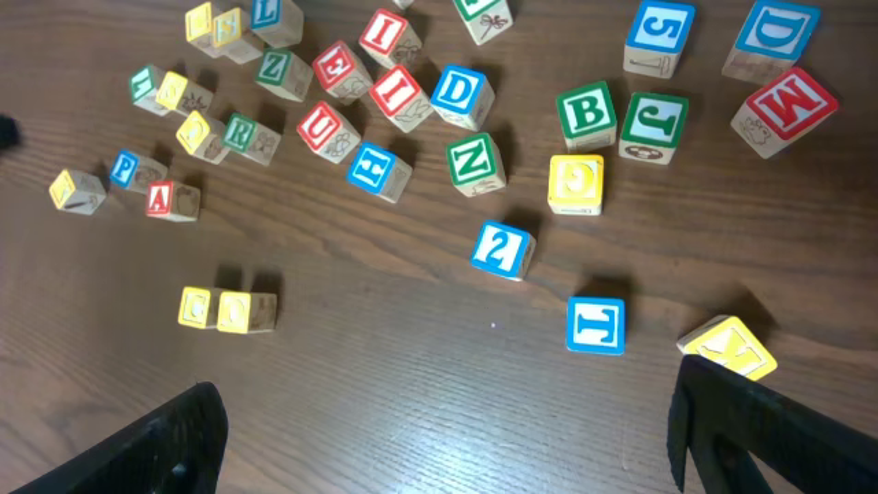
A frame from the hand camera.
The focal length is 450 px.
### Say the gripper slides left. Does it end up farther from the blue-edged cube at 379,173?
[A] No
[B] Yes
[A] No

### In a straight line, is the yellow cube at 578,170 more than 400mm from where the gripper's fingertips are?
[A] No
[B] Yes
[A] No

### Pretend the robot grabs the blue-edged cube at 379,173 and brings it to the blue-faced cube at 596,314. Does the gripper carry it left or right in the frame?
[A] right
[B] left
[A] right

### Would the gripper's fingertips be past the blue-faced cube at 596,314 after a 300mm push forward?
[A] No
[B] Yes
[B] Yes

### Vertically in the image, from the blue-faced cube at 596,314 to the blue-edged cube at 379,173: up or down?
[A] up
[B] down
[A] up

